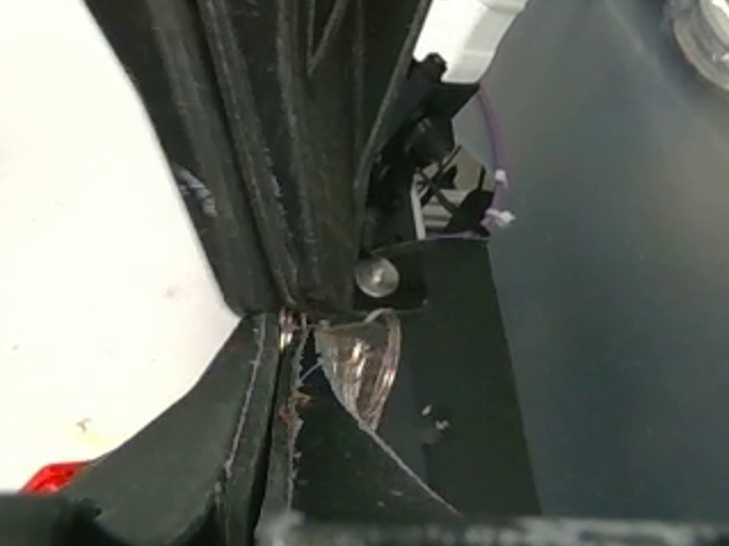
Could you estimate how far the surface at (158, 115) is from the camera? A rough figure will do. Answer: 14 cm
Give the depth of the surface at (631, 138) relative to the camera. A rough figure will do. Answer: 74 cm
Estimate depth: the surface at (291, 458). A rough figure will do. Answer: 9 cm
In this picture, how far from the camera is the surface at (197, 366)? A rough figure will do. Answer: 54 cm
I want the depth gap: how far behind the surface at (213, 213) is the surface at (661, 117)? A rough figure will do. Answer: 62 cm
Please tell me the depth of the surface at (668, 277) as seen from the camera. A rough figure will do. Answer: 68 cm
Tell me the distance between the surface at (197, 366) and the surface at (661, 117). A rough figure will do. Answer: 45 cm
I'm wondering how far the surface at (213, 213) is from the surface at (291, 458). A rough figure will do. Answer: 6 cm
